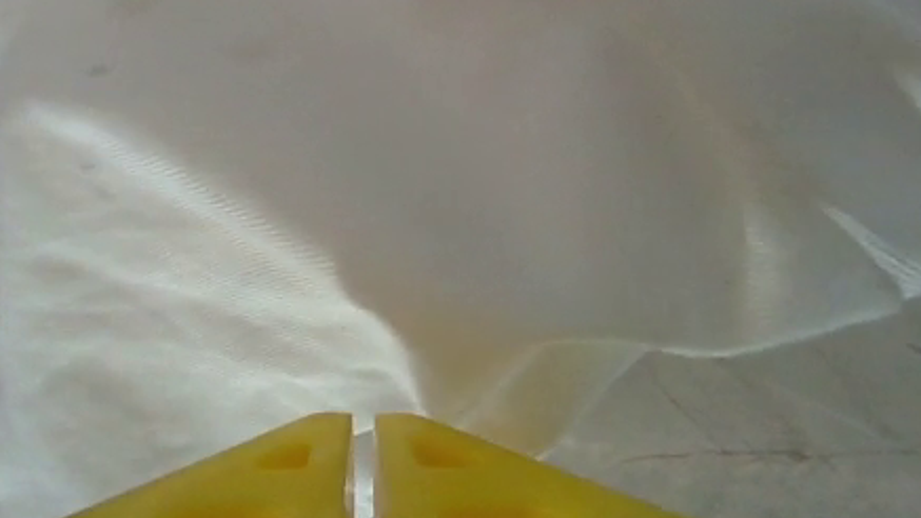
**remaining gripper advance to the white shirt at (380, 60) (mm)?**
To be level with the white shirt at (380, 60), the gripper must still advance 69 millimetres.

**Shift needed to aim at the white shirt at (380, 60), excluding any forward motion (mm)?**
The alignment correction needed for the white shirt at (380, 60) in the gripper's frame is 4 millimetres to the right and 21 millimetres up.

